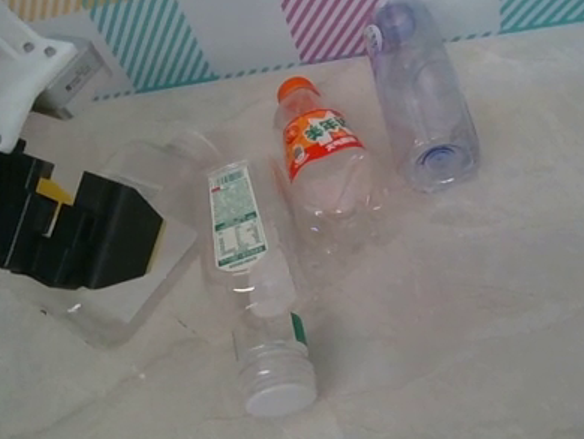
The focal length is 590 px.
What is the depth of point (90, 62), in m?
0.33
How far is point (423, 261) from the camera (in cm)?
37.1
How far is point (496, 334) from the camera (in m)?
0.33
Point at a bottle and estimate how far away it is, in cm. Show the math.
Pixel: (435, 147)
Edges: (380, 102), (457, 80)
Span in pixels = sqrt((457 - 380)^2 + (102 - 80)^2) = 80 px
True span ≈ 5.2 cm
Distance from the camera = focal length * true span / span in pixels = 590 * 5.2 / 80 = 38.4 cm
